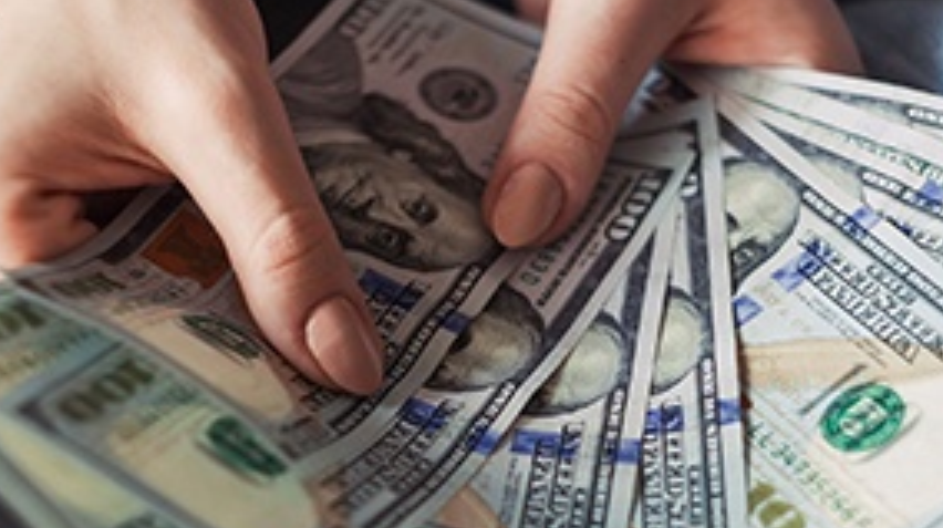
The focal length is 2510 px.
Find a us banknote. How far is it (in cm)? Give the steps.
Pixel: (410, 446)
Edge pixels: (144, 493), (675, 200)
Apparent size = sqrt((675 - 144)^2 + (493 - 200)^2) = 606 px
Real size ≈ 11.8 cm
Distance = focal length * real size / apparent size = 2510 * 11.8 / 606 = 48.9 cm
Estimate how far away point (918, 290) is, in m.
0.55
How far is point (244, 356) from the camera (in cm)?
51.9
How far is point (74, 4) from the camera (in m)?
0.53
